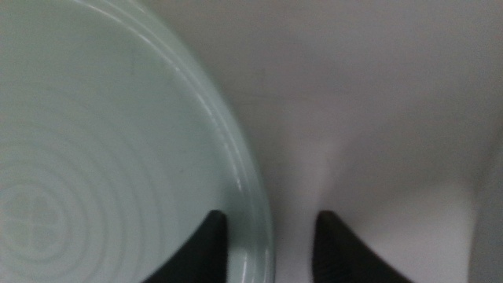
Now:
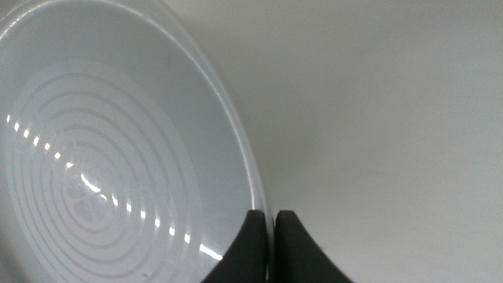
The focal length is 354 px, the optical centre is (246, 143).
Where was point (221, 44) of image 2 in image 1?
out of view
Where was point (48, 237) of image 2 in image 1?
out of view
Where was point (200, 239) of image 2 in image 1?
out of view
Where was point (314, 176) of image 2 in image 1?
out of view
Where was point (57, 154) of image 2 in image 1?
out of view
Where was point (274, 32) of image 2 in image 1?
out of view
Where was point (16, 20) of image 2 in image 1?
out of view
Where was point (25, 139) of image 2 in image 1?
out of view
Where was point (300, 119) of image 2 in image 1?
out of view
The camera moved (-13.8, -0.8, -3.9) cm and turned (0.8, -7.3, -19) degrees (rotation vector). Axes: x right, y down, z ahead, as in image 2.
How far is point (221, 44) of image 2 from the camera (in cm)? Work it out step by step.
Same point in image 1: out of view, so can't triangulate
Depth by eye: about 20.7 cm
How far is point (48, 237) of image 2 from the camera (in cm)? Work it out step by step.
Same point in image 1: out of view, so can't triangulate
Depth by eye: about 16.3 cm
